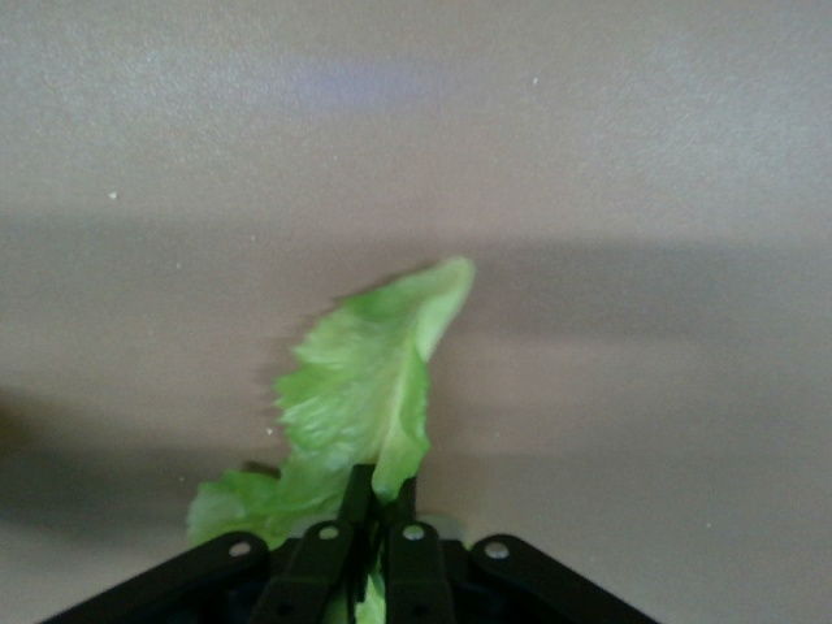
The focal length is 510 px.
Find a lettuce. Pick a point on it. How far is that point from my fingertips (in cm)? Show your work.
Where the fingertips would meet: pixel (385, 497), depth ≈ 16.4 cm
Lettuce: pixel (354, 402), depth ≈ 15.1 cm
Forward = object depth - fingertip depth = 15.1 - 16.4 = -1.3 cm
Right of the fingertips ≈ -0.9 cm
Down from the fingertips ≈ -3.3 cm
Total distance = √(forward² + right² + down²) = √((-1.3)² + (-0.9)² + (-3.3)²) = 3.7 cm
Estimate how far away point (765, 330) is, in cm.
16.2
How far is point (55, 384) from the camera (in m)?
0.154
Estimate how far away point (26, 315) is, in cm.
14.8
